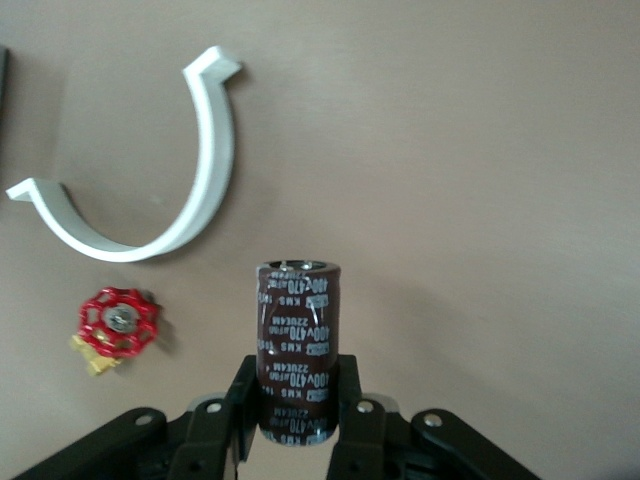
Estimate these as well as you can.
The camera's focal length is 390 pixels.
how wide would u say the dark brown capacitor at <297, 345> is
2.8 cm
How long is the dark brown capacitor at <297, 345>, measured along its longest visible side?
6.2 cm
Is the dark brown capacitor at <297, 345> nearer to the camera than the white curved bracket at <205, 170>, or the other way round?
The dark brown capacitor
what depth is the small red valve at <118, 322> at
26.2 cm
